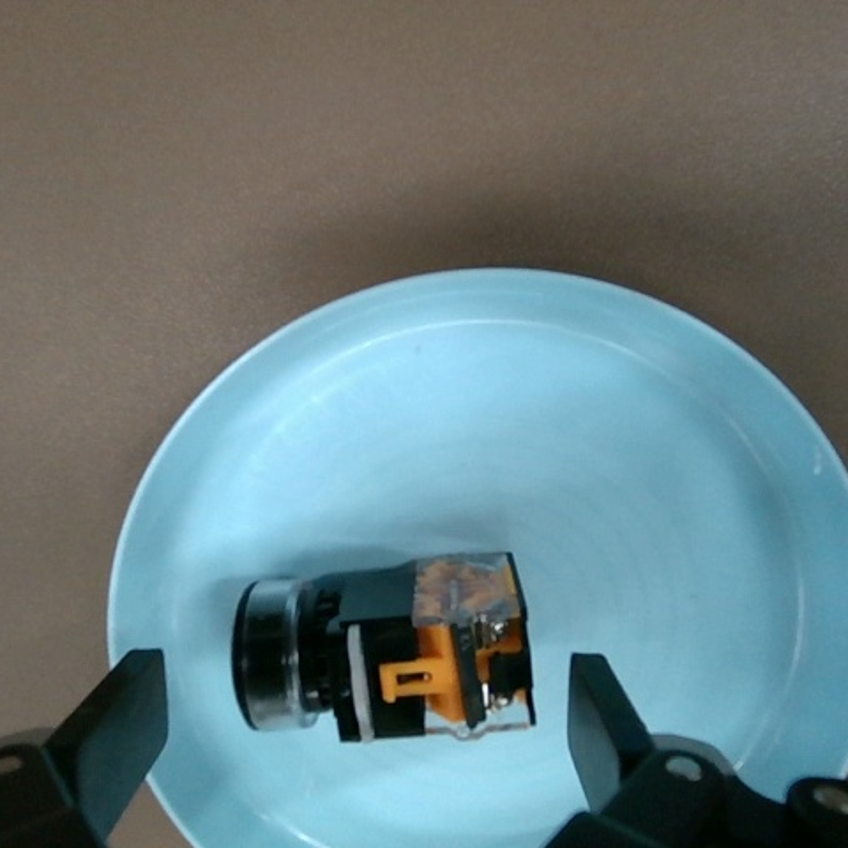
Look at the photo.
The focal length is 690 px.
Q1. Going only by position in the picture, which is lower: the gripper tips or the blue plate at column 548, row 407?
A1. the gripper tips

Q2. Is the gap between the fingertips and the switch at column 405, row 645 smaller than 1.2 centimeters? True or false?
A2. false

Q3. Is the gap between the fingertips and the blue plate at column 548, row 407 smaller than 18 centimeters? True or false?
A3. true

